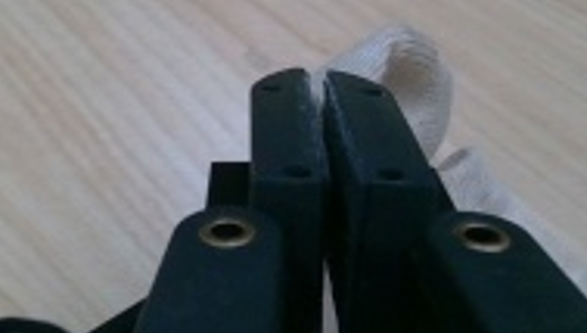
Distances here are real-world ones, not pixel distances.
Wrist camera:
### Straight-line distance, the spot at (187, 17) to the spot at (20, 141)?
about 66 millimeters

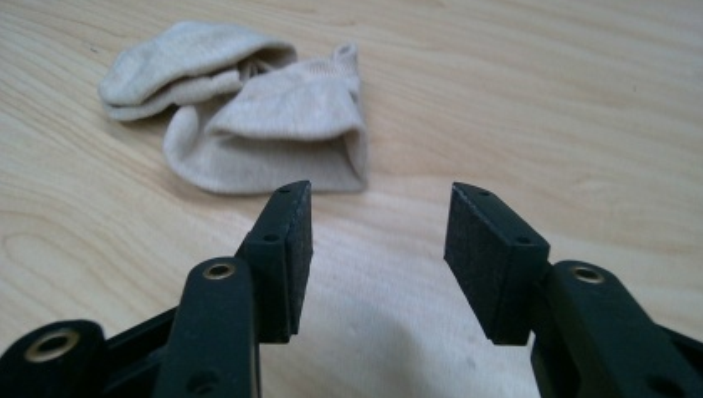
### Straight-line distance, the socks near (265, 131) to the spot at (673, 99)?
about 244 millimeters

